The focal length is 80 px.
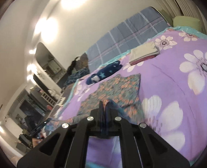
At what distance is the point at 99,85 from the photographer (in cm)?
65.3

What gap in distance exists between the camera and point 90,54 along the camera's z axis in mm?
1380

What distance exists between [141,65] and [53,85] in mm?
3529

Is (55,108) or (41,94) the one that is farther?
(41,94)

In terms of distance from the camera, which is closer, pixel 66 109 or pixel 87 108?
pixel 87 108

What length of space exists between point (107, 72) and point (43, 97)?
4645 millimetres

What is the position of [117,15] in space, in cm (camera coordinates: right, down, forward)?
(24.3, -118.7, 99.0)

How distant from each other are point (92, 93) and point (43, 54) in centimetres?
396.4

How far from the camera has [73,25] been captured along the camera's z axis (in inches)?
50.63

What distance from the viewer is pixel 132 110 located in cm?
29.0

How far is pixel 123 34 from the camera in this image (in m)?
0.999

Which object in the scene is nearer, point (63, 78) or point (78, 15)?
point (78, 15)

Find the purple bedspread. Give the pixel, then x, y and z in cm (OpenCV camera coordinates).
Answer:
(169, 77), at (25.8, -2.3, 23.9)

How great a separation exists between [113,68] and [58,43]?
181.7 centimetres

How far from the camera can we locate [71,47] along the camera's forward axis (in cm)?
164.7

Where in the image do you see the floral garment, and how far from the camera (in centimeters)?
[116,89], 46.0 centimeters

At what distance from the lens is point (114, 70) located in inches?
26.54

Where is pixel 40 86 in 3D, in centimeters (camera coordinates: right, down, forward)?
(-361.7, 17.7, 355.6)

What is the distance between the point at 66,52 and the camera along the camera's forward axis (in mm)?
1766
